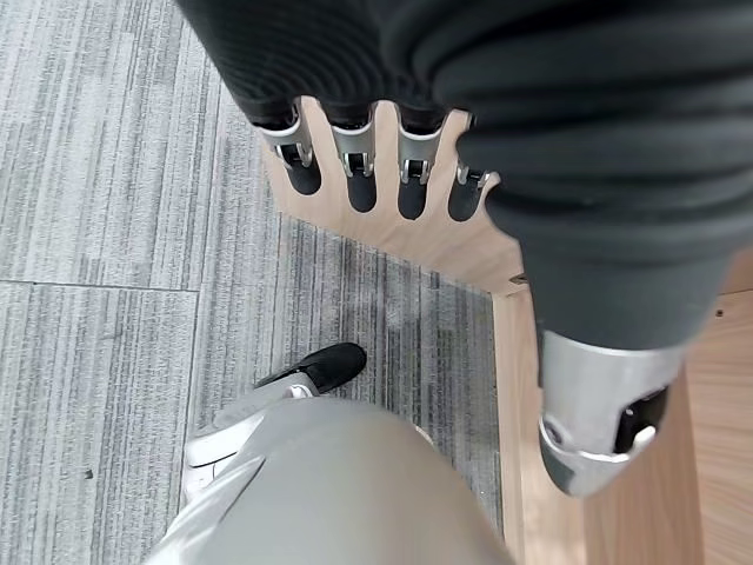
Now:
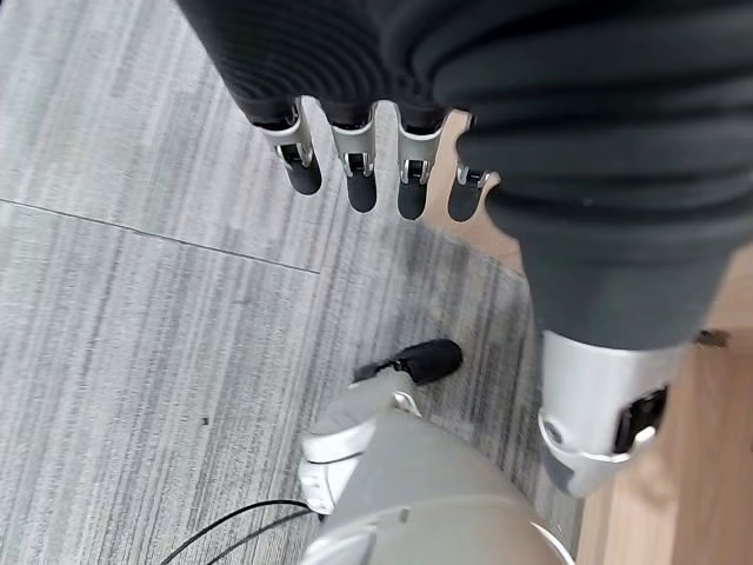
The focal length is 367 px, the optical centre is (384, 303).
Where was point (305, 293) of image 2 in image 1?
[185, 315]
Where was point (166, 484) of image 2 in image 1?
[55, 553]
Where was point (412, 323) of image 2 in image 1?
[307, 325]
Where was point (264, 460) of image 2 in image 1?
[165, 503]
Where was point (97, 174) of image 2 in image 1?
out of view
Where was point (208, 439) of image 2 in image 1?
[96, 494]
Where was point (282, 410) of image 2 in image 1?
[178, 444]
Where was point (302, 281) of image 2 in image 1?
[180, 303]
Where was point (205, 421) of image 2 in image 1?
[89, 475]
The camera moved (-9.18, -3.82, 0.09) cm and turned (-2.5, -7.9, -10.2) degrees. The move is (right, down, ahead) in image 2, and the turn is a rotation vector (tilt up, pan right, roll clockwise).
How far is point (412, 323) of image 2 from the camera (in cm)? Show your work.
Same point in image 1: (307, 325)
Lens distortion: small
Corrected for the turn = (307, 325) rotated by (2.5, 7.9, 10.2) degrees = (357, 299)
Parallax in x = 357 - 412 = -55 px
Pixels from centre = 357 - 384 = -27 px
Depth = (focal length * move right - pixels from centre * move ahead) / parallax = (367 * (-9.18) - (-27) * 0.09) / (-55) = (-3369.06 - (-2.43)) / (-55) = -3366.63 / (-55) = 61.2 cm
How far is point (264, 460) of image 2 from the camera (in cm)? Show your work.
Same point in image 1: (165, 503)
Lens distortion: small
Corrected for the turn = (165, 503) rotated by (2.5, 7.9, 10.2) degrees = (205, 436)
Parallax in x = 205 - 264 = -59 px
Pixels from centre = 205 - 384 = -179 px
Depth = (focal length * move right - pixels from centre * move ahead) / parallax = (367 * (-9.18) - (-179) * 0.09) / (-59) = (-3369.06 - (-16.11)) / (-59) = -3352.95 / (-59) = 56.8 cm
